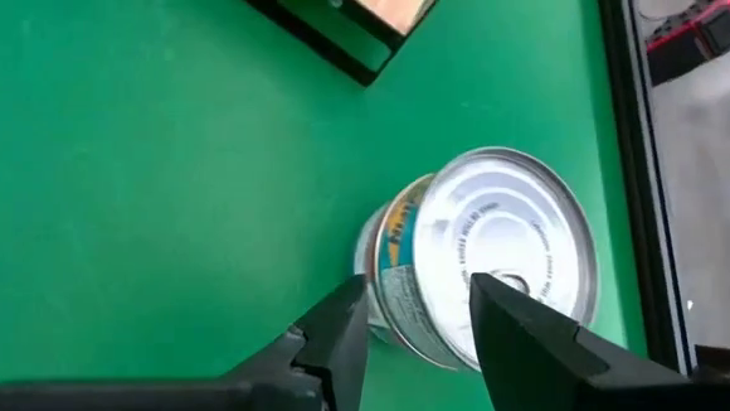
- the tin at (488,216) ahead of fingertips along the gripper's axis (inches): 1.7
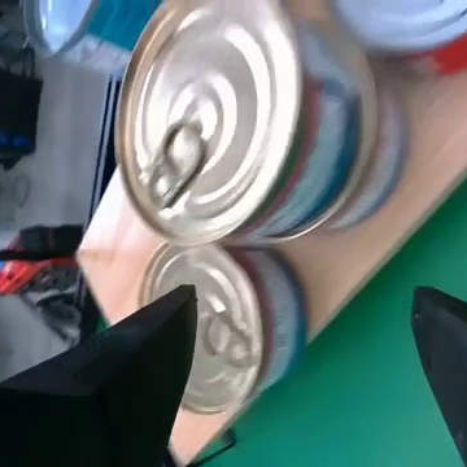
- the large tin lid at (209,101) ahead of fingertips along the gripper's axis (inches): 1.9
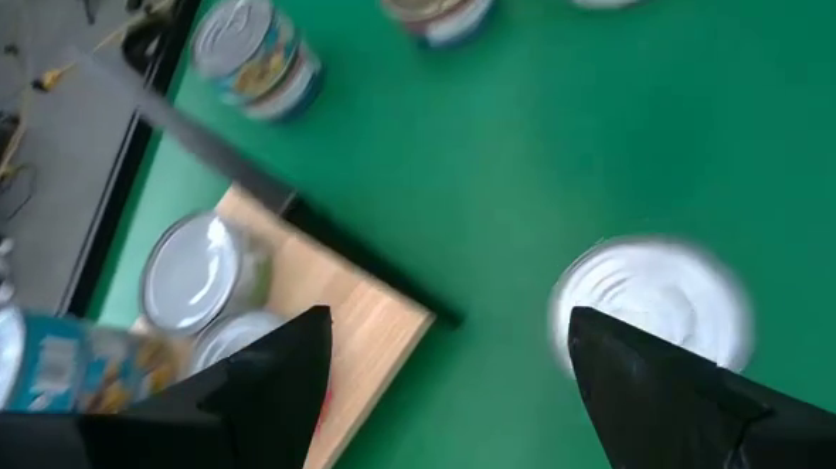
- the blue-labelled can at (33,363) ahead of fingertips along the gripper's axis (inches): 4.1
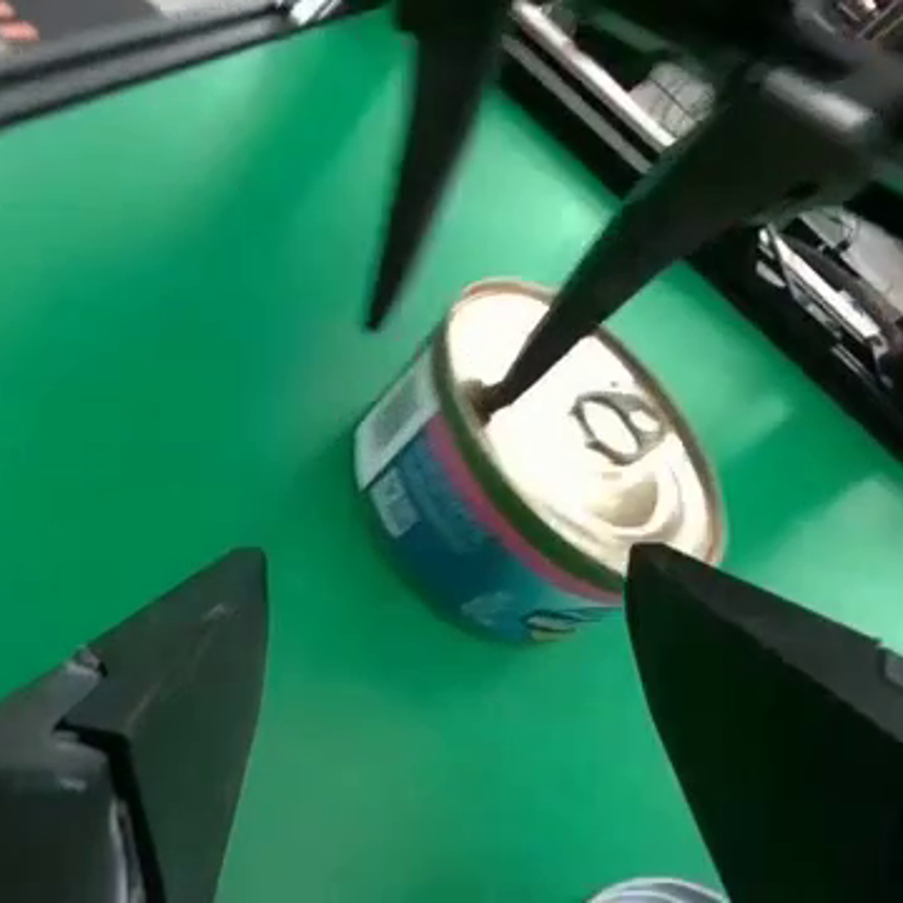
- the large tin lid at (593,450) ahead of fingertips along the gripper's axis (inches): 3.2
